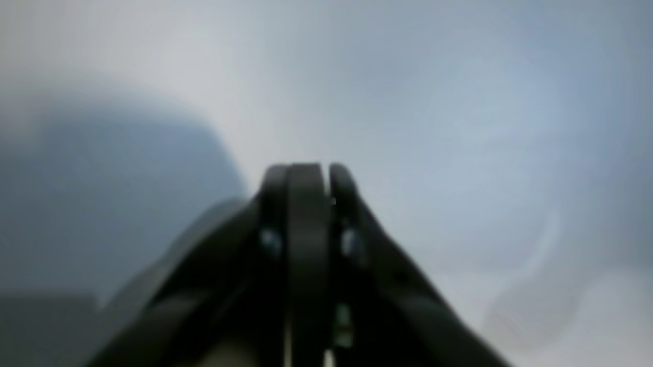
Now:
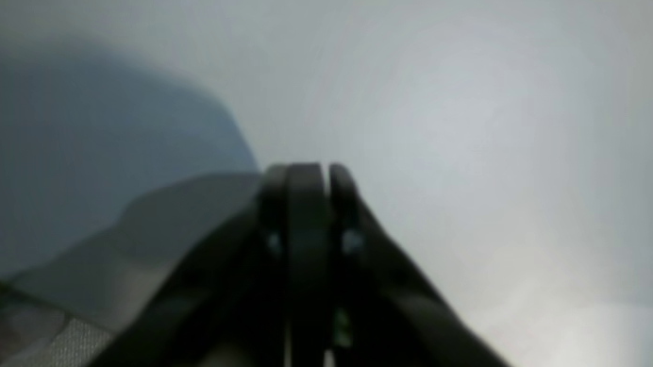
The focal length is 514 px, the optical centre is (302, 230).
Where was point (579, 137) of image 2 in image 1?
hidden
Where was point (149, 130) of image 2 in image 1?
out of view
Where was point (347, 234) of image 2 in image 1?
on the gripper
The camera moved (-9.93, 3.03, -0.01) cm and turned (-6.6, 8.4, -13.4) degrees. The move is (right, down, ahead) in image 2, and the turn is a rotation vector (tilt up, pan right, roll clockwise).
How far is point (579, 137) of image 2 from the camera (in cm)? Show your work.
Same point in image 1: hidden, so can't triangulate
Depth ≈ 14.0 cm
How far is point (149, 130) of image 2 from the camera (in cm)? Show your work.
Same point in image 1: out of view, so can't triangulate
Depth ≈ 12.8 cm
